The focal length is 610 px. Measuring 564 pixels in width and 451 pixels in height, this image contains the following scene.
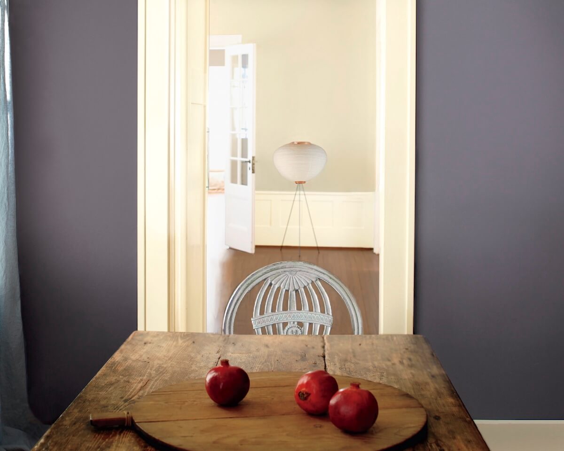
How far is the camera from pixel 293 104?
7.37 m

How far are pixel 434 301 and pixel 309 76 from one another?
5022 mm

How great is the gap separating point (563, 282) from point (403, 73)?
1198 millimetres

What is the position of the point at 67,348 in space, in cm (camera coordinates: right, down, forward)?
(-104, 60, 294)

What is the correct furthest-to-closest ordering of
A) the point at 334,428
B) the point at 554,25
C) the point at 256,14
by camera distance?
the point at 256,14 > the point at 554,25 > the point at 334,428

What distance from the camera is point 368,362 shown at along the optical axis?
1.73 m

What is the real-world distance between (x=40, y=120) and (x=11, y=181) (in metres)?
0.32

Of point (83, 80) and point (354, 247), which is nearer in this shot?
point (83, 80)

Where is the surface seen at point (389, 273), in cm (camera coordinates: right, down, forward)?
(50, 22, 279)

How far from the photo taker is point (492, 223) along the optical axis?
2.75m

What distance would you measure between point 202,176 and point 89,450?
2188 millimetres

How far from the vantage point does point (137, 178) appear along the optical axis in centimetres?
282

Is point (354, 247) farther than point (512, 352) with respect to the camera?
Yes

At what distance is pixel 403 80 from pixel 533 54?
0.58 m

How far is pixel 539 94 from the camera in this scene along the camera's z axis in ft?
8.84

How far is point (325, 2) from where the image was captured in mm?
7160

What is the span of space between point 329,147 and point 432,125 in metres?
4.70

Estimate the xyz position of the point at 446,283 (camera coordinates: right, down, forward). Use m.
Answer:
(0.76, 0.27, 2.80)

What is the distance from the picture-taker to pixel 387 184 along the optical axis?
275 cm

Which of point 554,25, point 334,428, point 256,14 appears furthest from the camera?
point 256,14

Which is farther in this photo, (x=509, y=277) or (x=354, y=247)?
(x=354, y=247)

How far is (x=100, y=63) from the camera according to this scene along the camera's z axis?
280 centimetres

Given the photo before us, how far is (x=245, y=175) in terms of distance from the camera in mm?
6953
